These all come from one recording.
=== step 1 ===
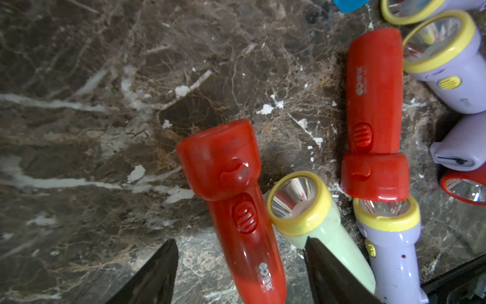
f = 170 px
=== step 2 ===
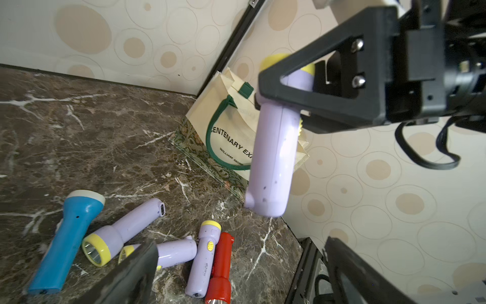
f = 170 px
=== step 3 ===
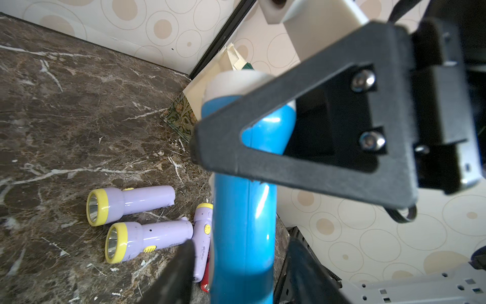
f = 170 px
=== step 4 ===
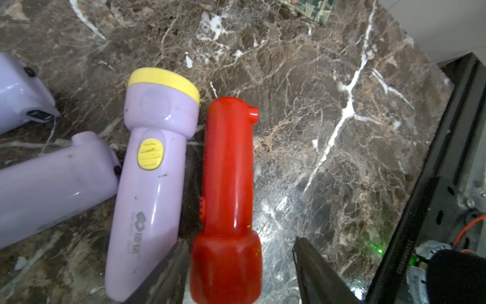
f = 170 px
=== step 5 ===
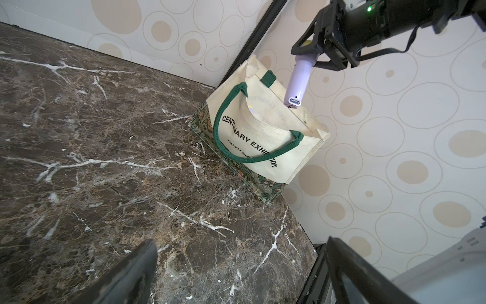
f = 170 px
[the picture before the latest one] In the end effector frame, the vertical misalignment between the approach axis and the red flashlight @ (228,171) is 1.2 inches up.
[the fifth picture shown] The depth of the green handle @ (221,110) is 14.1 inches.
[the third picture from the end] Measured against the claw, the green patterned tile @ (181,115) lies left.
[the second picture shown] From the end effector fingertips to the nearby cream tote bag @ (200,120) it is 15.2 inches.
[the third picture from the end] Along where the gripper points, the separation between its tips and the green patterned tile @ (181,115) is 14.8 inches.
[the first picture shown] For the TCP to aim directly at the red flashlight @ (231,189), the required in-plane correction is 0.2 inches to the left and 1.3 inches up.
